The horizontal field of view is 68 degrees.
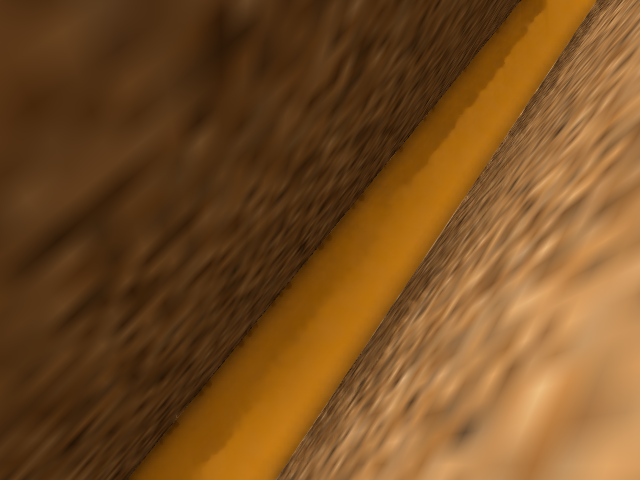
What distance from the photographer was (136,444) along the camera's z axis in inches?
25.62

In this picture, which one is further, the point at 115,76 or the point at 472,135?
the point at 472,135

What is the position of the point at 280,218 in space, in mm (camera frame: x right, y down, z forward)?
(-45, -25, 538)

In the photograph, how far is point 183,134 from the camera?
0.237m

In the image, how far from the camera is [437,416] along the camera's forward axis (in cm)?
28.5

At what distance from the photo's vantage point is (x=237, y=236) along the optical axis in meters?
0.434

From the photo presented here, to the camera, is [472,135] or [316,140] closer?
[316,140]

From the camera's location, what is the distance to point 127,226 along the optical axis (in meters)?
0.247

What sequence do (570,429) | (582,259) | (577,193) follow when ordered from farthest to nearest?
(577,193)
(582,259)
(570,429)

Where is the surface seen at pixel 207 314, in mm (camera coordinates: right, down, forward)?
(-126, 83, 527)

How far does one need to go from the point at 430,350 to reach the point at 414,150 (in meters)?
0.823

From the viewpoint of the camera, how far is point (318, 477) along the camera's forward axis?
0.491 m

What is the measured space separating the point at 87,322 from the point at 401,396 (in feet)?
0.832

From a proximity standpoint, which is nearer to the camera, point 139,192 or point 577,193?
point 139,192

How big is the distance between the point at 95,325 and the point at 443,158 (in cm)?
101.5

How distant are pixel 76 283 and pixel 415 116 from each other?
3.005 ft

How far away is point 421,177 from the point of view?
1130 millimetres

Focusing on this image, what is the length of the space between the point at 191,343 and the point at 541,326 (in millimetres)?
415

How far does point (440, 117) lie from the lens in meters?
1.224

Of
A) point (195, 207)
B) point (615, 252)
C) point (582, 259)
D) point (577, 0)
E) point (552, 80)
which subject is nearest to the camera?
point (615, 252)

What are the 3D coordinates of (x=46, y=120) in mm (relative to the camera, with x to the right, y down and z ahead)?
(-90, -40, 156)

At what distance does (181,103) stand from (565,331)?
0.661ft

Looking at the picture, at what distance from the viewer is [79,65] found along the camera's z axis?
15.3 cm
